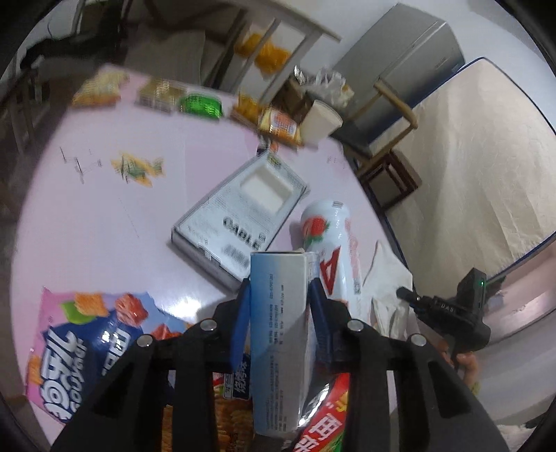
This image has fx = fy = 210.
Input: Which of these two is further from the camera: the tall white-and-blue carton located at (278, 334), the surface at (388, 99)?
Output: surface at (388, 99)
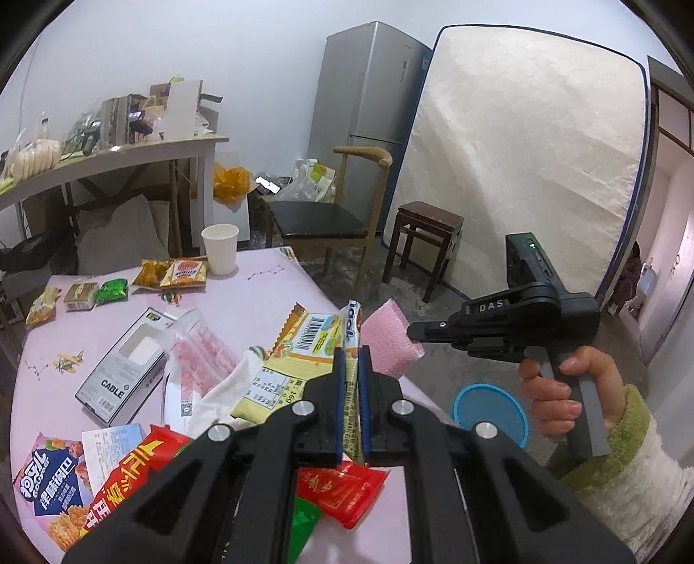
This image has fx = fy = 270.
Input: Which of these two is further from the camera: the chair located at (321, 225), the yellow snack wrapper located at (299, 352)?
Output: chair
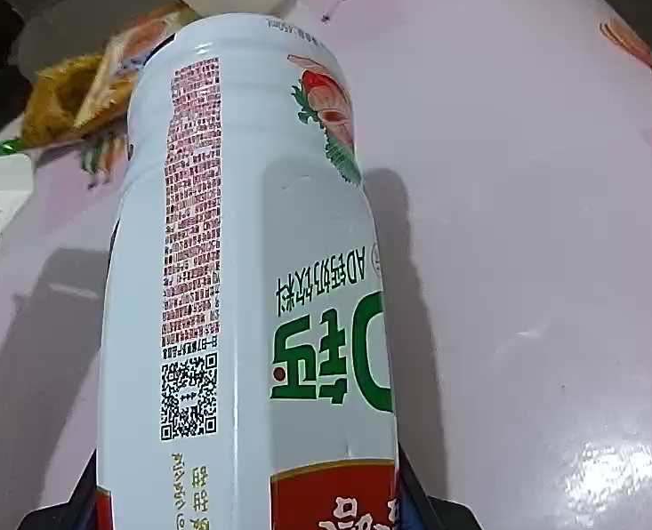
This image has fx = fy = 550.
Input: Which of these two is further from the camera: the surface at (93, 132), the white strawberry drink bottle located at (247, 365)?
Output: surface at (93, 132)
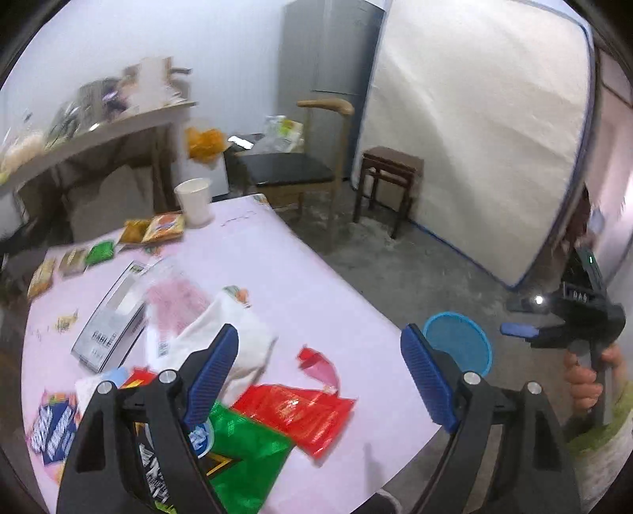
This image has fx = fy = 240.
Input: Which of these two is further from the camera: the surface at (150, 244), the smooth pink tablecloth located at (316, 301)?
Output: surface at (150, 244)
